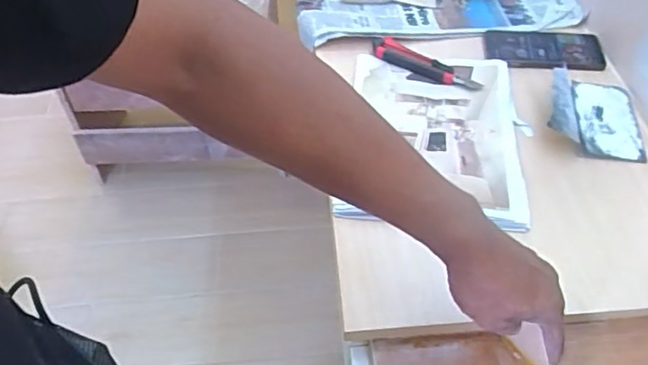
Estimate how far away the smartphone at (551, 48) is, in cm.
83.0
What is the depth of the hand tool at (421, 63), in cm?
81.1
